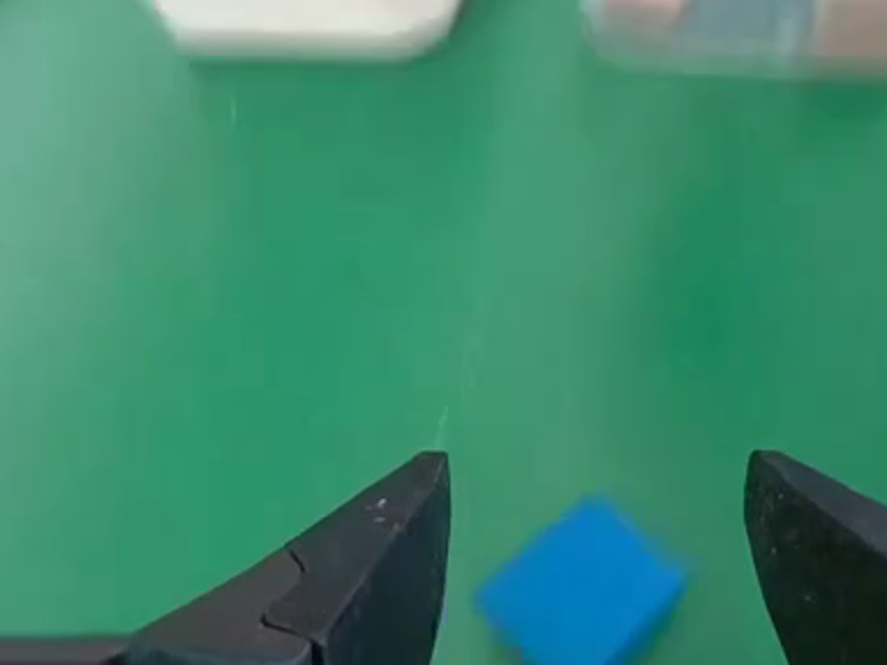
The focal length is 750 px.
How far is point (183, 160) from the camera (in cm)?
27.3
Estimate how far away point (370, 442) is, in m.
0.206
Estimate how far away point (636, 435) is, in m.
0.198
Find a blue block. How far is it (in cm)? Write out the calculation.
Position in the image: (578, 599)
Edges: (521, 660), (645, 535)
Span in the image = √((645 - 521)² + (660 - 535)²) = 176 px
Real span ≈ 3.8 cm
Depth = focal length × real span / span in the image = 750 × 3.8 / 176 = 16.2 cm
